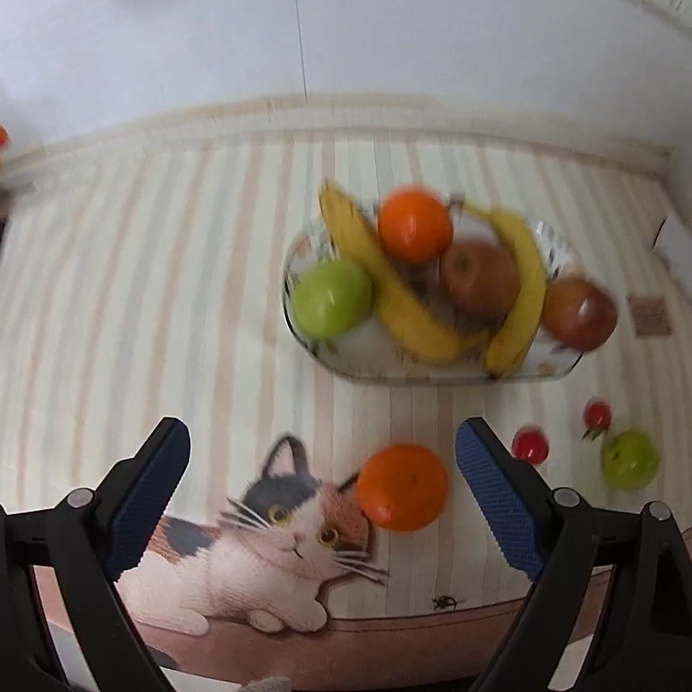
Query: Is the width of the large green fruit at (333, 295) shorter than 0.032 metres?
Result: No.
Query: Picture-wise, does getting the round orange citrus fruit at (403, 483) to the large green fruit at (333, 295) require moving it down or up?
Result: Up.
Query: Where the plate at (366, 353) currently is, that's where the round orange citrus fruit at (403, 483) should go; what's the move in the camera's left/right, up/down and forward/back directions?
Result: Left: 0.017 metres; up: 0.077 metres; forward: 0.071 metres.
